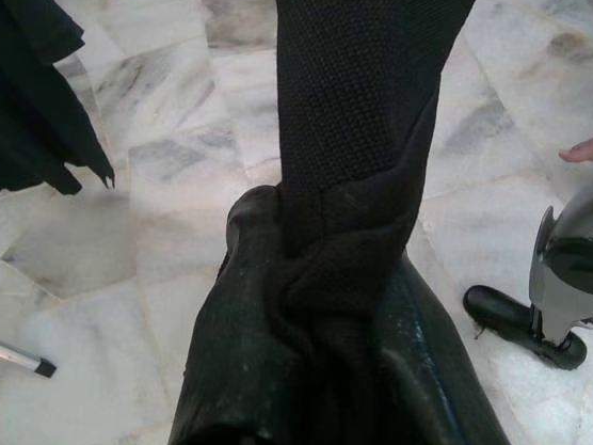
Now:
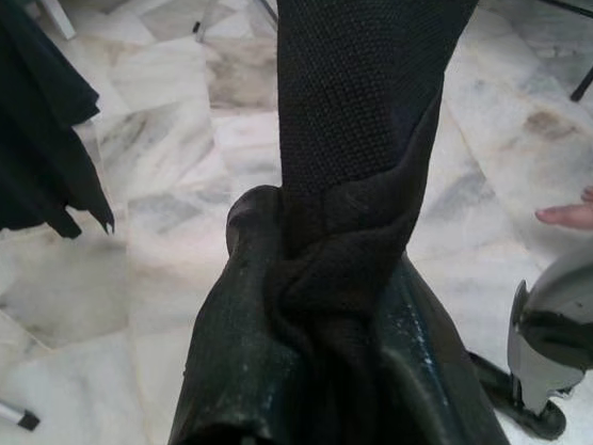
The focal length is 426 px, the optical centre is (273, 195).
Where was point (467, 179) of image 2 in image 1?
[484, 110]
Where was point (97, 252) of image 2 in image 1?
[100, 203]
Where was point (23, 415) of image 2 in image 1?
[40, 363]
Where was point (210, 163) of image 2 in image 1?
[211, 106]
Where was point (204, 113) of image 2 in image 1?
[202, 54]
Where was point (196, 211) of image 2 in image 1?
[199, 157]
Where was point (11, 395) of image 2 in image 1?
[26, 344]
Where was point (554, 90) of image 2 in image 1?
[581, 8]
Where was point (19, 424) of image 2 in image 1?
[36, 371]
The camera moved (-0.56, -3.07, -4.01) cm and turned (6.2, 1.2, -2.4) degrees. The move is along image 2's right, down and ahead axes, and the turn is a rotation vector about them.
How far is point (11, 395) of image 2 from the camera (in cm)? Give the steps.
Same point in image 1: (26, 344)
Lens distortion: small
Corrected for the turn = (26, 344) rotated by (-6.2, -1.2, 2.4) degrees = (-5, 389)
Disparity in x = -5 - 11 = -16 px
Pixels from centre = -5 - 273 = -278 px
Depth = (focal length * move right - pixels from centre * move ahead) / disparity = (426 * (-0.56) - (-278) * (-4.01)) / (-16) = (-238.56 - 1114.78) / (-16) = -1353.34 / (-16) = 84.6 cm
